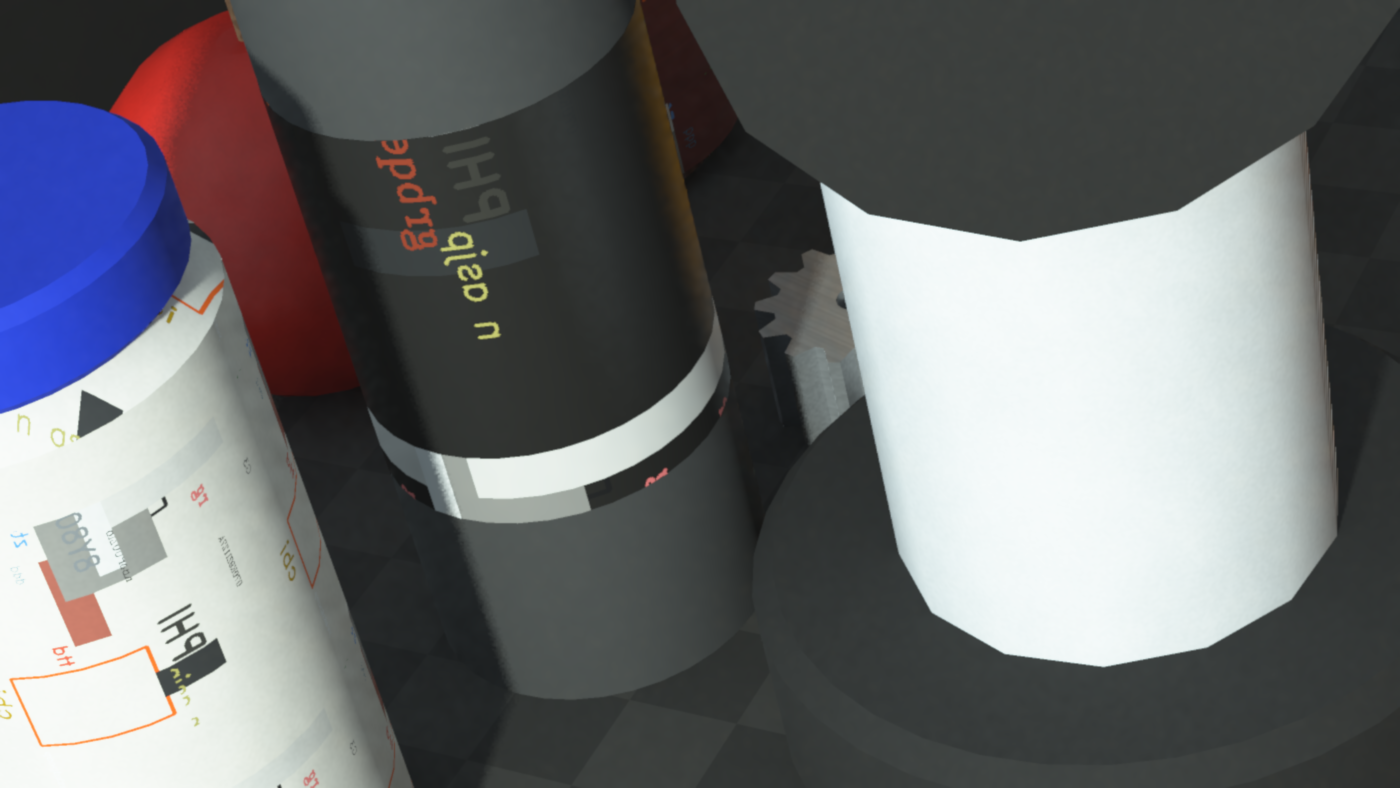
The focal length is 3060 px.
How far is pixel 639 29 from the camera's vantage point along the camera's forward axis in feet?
1.531

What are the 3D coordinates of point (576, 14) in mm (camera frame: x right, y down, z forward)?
(-18, -56, 448)

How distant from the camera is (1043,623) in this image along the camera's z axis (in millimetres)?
447

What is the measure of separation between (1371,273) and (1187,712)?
0.154 metres

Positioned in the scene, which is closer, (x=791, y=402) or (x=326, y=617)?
(x=326, y=617)

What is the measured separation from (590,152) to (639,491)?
0.207ft

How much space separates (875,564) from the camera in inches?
18.74

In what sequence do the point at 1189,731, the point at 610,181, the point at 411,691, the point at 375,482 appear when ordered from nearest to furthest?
the point at 1189,731 < the point at 610,181 < the point at 411,691 < the point at 375,482

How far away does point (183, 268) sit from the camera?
40.8cm

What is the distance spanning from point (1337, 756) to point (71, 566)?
0.585 feet

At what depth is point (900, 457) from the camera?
44.6 centimetres

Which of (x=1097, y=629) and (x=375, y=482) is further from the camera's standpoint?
(x=375, y=482)

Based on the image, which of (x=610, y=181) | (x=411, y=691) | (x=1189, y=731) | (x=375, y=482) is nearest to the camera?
(x=1189, y=731)

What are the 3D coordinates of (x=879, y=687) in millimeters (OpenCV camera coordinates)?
(27, 44, 454)

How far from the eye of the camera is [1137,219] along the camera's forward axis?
40.0cm

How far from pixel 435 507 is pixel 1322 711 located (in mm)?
150

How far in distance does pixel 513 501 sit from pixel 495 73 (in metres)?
0.079

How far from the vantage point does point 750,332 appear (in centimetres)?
58.9

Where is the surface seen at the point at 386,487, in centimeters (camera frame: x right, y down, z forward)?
(-5.9, 1.8, 57.4)

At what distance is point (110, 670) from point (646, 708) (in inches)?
4.74

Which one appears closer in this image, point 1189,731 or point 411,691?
point 1189,731

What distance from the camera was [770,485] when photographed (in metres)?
0.552

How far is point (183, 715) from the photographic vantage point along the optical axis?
42.5 centimetres
